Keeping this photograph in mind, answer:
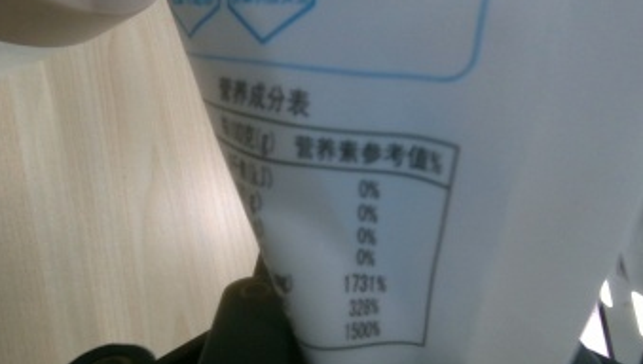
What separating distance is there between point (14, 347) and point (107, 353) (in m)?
0.09

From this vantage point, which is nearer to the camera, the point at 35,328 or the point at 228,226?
the point at 35,328

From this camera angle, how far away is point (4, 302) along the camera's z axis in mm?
129

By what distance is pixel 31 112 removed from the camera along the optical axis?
0.15 metres

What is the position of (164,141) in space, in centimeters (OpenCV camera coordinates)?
(-8.4, -2.2, 22.1)

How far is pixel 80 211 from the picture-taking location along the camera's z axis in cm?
16.2

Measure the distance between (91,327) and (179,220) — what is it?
0.07m

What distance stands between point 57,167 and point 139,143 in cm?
4.9

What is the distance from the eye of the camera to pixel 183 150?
23.4 centimetres

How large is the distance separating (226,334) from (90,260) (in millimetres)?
119

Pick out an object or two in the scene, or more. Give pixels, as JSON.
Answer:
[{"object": "printed bag", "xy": [446, 205]}]

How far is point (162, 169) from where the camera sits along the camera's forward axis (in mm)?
213

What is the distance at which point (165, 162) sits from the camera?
218 millimetres

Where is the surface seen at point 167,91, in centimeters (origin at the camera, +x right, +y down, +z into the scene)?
(-8.6, -5.1, 23.2)

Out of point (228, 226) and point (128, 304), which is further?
point (228, 226)

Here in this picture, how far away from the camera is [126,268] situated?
17.7 centimetres

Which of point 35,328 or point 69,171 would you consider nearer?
point 35,328

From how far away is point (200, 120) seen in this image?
0.26 meters
